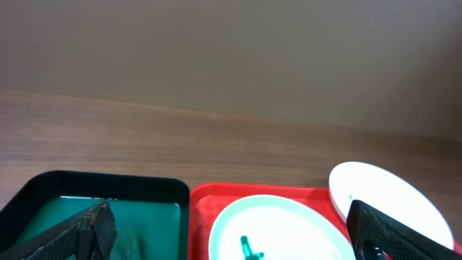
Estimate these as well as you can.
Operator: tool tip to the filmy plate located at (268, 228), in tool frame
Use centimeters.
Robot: right 5 centimeters / down 19 centimeters / forward 16 centimeters
